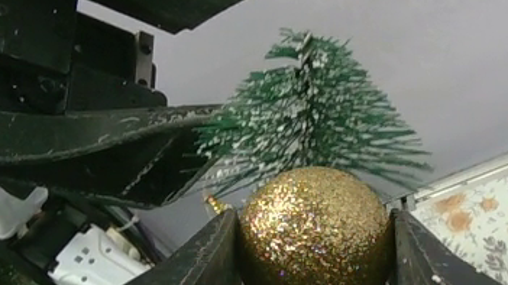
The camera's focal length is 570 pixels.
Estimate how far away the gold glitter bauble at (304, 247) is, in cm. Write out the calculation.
Actual size ≈ 2.9 cm
Opposite edges: (243, 247), (391, 247)
Size in pixels = 391 - 243 = 148 px
Distance from the camera = focal length · actual size / size in pixels = 570 · 2.9 / 148 = 11.2 cm
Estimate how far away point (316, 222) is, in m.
0.122
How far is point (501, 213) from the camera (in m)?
0.616
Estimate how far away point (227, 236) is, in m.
0.119
